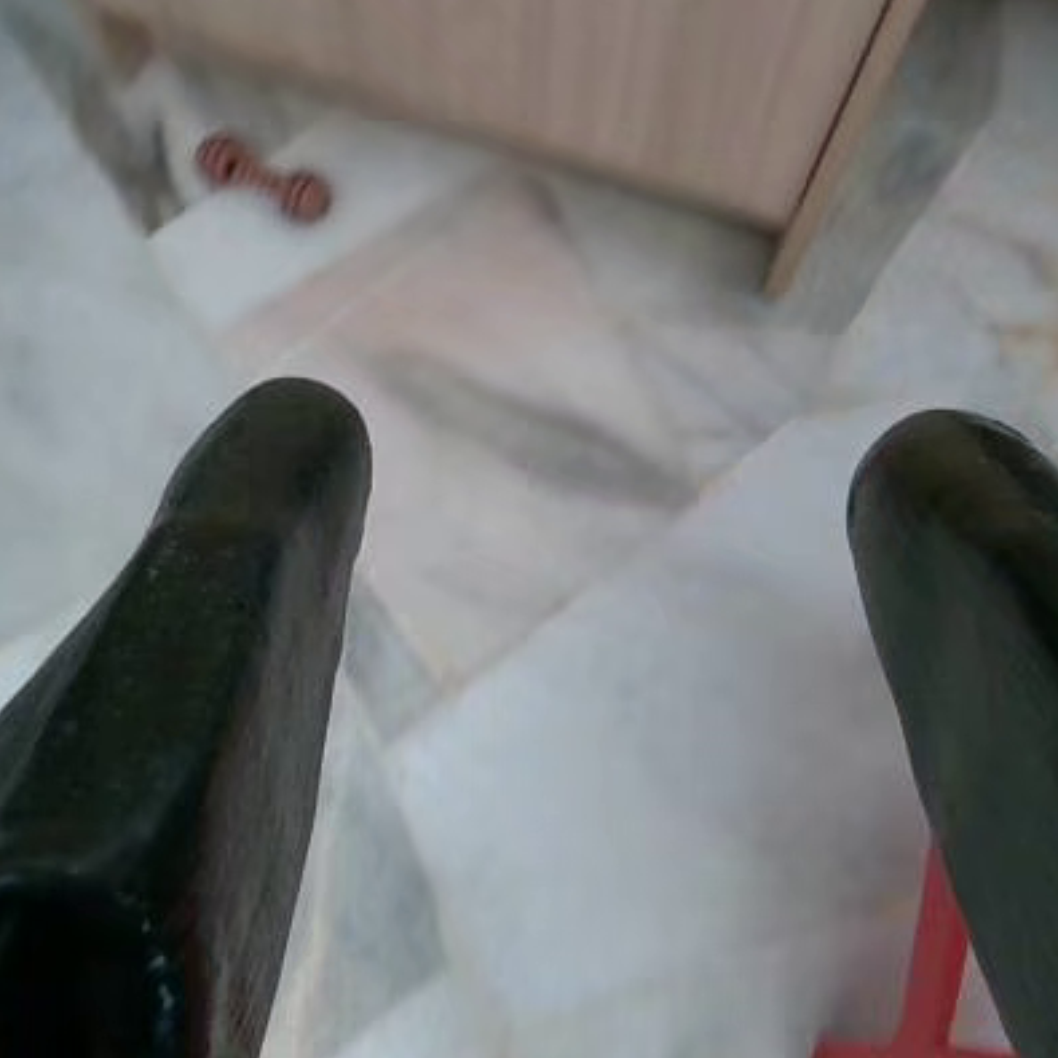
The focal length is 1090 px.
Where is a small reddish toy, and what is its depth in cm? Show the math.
Location: (226, 159)
Edges: (197, 147), (328, 209)
Apparent size = √((328 - 197)² + (209 - 147)²) = 145 px
Actual size ≈ 12.1 cm
Distance = focal length × actual size / apparent size = 1090 × 12.1 / 145 = 91.0 cm
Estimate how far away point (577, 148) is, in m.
0.80
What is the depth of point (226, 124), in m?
0.91
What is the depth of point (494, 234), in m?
0.88
